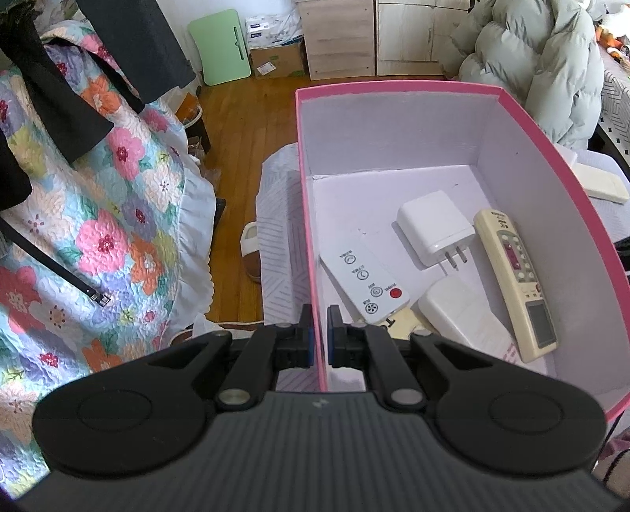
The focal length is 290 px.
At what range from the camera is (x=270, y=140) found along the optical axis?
4.925ft

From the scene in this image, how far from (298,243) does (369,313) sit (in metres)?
0.10

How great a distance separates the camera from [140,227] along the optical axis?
0.75 m

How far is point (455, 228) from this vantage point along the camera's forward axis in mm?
232

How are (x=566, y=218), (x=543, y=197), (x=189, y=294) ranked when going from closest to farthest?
1. (x=566, y=218)
2. (x=543, y=197)
3. (x=189, y=294)

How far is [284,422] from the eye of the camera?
5.1cm

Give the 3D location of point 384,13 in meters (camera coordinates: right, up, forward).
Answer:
(0.412, 1.417, 1.363)

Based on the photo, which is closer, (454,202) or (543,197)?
(543,197)

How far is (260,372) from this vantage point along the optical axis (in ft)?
0.23

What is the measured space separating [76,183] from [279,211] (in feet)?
1.69

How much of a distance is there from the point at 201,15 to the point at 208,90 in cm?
63.3

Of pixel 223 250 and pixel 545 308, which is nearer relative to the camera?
pixel 545 308

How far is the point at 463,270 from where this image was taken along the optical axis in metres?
0.24

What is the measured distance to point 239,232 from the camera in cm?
118.9

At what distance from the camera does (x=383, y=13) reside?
1.37m

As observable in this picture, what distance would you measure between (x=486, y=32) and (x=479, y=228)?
101.7 centimetres

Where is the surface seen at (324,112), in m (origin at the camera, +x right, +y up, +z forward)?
(0.006, 0.116, 0.242)

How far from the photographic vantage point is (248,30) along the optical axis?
1512 mm

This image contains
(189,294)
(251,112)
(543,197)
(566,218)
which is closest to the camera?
(566,218)

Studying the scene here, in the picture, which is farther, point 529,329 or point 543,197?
point 543,197

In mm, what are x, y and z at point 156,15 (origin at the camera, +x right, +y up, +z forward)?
(-395, 558, 468)

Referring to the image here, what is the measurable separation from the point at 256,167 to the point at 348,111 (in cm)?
122.2

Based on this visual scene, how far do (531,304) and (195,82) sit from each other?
2414mm
